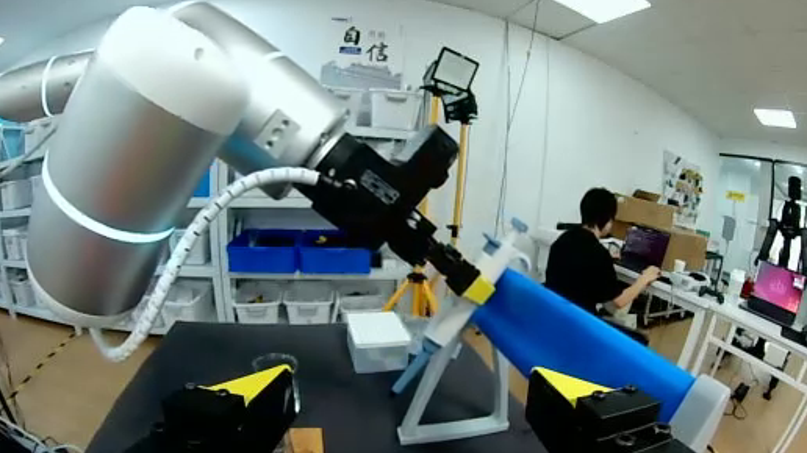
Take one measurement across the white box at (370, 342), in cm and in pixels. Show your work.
Actual span ≈ 10.8 cm
Edge pixels: (347, 342), (408, 342)
Span in the image = 408 - 347 = 61 px
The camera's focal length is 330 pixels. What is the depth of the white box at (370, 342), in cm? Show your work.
Distance from the camera = focal length × actual span / span in the image = 330 × 10.8 / 61 = 58.4 cm
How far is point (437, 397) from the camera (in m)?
0.51
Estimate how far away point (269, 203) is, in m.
1.72
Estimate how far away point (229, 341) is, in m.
0.61
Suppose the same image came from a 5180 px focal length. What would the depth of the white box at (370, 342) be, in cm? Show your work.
Distance from the camera = focal length × actual span / span in the image = 5180 × 10.8 / 61 = 917.1 cm
